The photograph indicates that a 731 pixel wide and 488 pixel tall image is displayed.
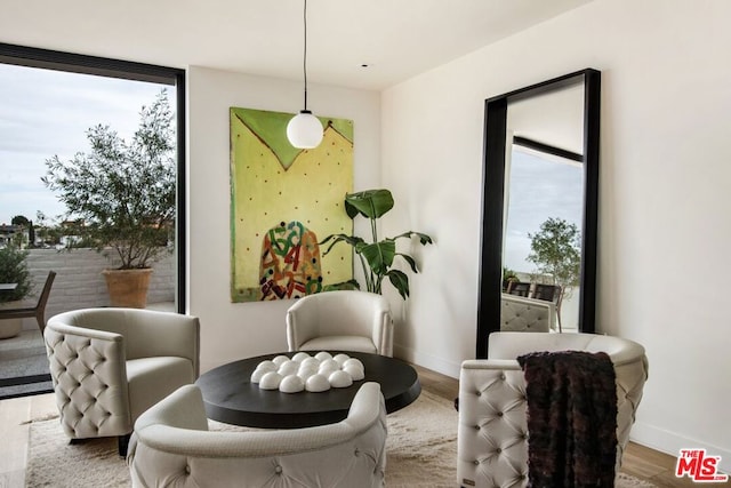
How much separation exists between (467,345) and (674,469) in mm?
1763

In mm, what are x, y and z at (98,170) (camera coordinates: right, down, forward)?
(-2133, -585, 4117)

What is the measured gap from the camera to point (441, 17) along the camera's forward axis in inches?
135

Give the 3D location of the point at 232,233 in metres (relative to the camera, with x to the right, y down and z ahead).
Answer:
(-1.18, -0.09, 4.58)

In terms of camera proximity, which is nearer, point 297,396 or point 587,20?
point 297,396

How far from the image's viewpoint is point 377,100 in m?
5.31

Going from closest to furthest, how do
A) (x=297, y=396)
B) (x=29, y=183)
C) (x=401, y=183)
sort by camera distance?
(x=297, y=396)
(x=29, y=183)
(x=401, y=183)

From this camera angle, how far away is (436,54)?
416 cm

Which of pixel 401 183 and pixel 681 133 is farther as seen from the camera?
pixel 401 183

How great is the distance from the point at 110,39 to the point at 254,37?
105 cm

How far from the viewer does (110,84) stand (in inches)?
167

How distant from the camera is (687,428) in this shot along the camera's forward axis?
8.98ft

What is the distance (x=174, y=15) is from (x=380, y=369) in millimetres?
2603

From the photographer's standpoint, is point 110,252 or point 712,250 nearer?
point 712,250

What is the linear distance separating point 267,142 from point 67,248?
73.1 inches

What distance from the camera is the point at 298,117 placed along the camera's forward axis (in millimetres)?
3070

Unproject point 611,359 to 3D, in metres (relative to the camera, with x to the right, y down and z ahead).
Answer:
(0.97, 0.45, 2.02)

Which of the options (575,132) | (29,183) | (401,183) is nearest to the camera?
(575,132)

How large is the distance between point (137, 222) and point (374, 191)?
2049 millimetres

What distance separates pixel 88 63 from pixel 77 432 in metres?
2.84

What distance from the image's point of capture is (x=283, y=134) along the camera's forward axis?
4762 mm

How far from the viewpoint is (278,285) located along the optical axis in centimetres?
480

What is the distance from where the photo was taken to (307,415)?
6.83ft
